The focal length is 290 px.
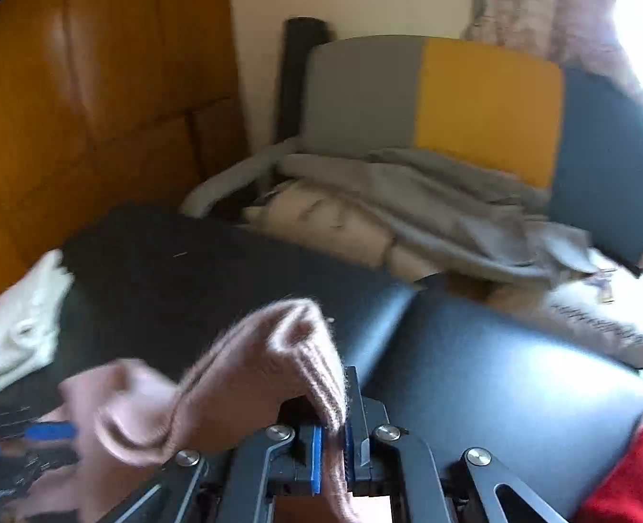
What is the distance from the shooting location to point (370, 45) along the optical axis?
67.3cm

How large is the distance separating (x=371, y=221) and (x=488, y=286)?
11.48 inches

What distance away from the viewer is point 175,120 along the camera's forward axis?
0.95 metres

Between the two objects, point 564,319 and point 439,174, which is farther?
point 439,174

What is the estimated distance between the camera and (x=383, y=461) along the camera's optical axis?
0.210ft

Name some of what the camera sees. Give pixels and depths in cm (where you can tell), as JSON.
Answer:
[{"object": "folded white knit", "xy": [19, 329]}, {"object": "pink sweater", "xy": [253, 368]}, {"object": "chair", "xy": [472, 105], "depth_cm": 61.3}]

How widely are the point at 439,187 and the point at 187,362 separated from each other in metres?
0.65

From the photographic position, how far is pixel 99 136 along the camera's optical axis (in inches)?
28.38

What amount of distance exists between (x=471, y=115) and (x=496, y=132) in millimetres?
77

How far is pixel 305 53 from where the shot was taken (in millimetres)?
804

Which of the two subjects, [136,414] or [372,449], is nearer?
[372,449]

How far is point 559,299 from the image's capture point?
435 millimetres

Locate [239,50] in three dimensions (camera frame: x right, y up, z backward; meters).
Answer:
(-0.364, 0.961, -1.035)

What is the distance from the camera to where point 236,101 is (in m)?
1.16

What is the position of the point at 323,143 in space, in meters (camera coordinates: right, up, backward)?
(0.006, 0.366, -0.860)

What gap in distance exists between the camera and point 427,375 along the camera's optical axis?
0.24 meters

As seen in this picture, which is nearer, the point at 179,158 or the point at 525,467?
the point at 525,467

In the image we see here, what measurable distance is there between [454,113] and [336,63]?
1.246 feet
